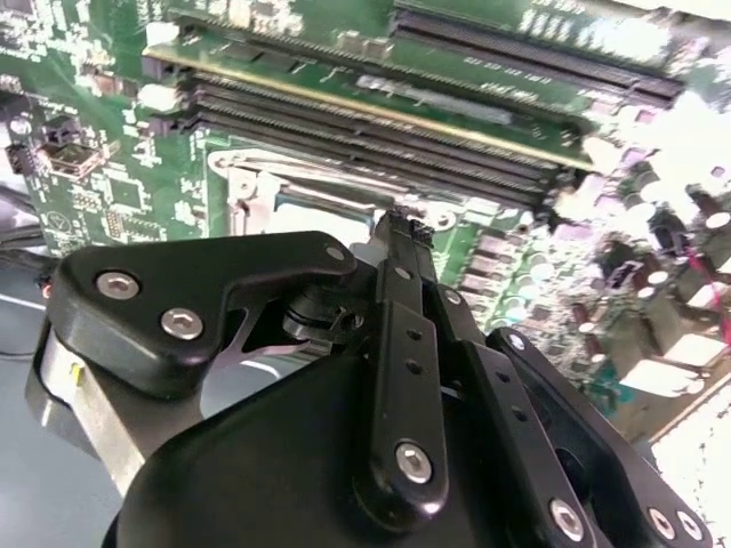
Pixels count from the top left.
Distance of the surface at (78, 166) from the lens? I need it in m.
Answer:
About 0.182 m from the camera.
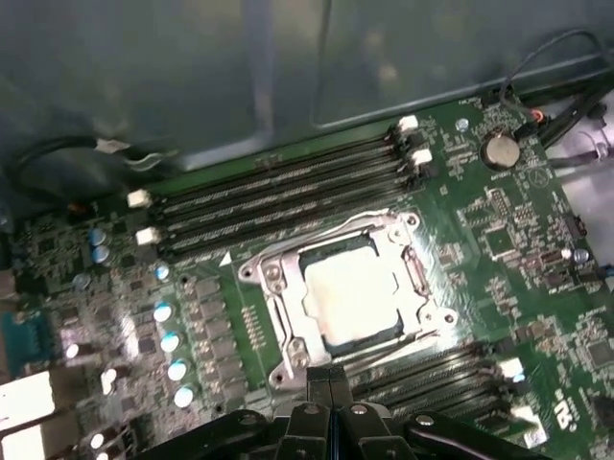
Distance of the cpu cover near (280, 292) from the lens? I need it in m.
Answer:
About 0.196 m from the camera.
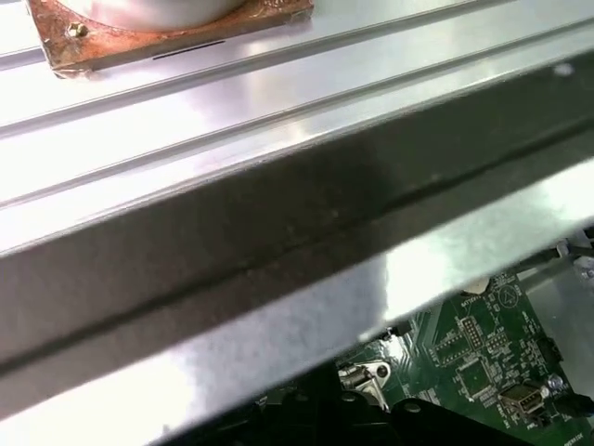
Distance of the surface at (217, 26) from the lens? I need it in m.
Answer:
About 0.216 m from the camera.
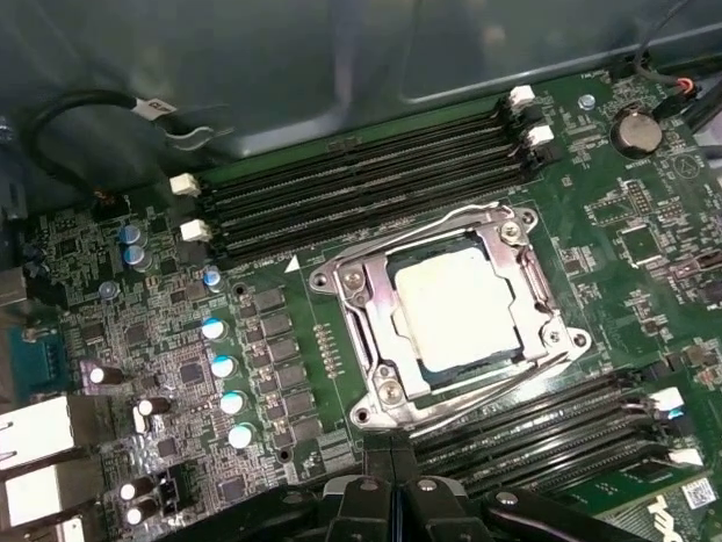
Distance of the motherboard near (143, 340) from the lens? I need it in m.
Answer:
About 0.179 m from the camera.
